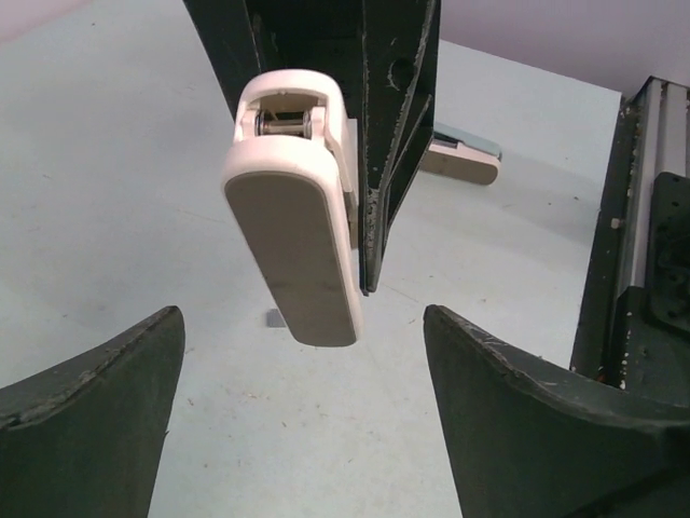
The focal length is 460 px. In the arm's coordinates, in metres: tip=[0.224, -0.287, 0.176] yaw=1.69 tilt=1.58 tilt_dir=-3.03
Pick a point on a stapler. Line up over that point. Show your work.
Stapler: pixel (297, 228)
Going straight down, the gripper lands at: (303, 315)
Gap right in the image: about -0.003 m
Gap up in the image: about 0.001 m
Image right, in the arm's axes = (cos(yaw), sin(yaw)) = (cos(1.69), sin(1.69)) = (-0.119, 0.993)
Image up, in the arm's axes = (-sin(yaw), cos(yaw)) = (-0.993, -0.119)
Move = gap right * image right + gap up * image up = -0.003 * (-0.119, 0.993) + 0.001 * (-0.993, -0.119) = (-0.001, -0.003) m
Target = tip + move = (0.224, -0.287) + (-0.001, -0.003) = (0.223, -0.290) m
Distance to move = sqrt((-0.001)^2 + (-0.003)^2) = 0.003 m
Lined up already (within 0.02 m)? 0.003 < 0.02, so yes
